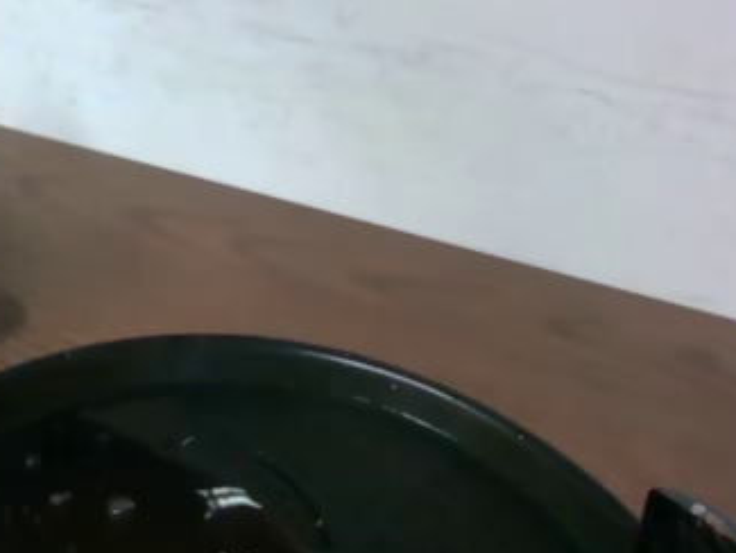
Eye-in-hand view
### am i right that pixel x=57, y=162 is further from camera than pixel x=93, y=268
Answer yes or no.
yes

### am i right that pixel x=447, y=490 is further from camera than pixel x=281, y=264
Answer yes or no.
no

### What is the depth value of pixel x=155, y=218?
57.6 cm

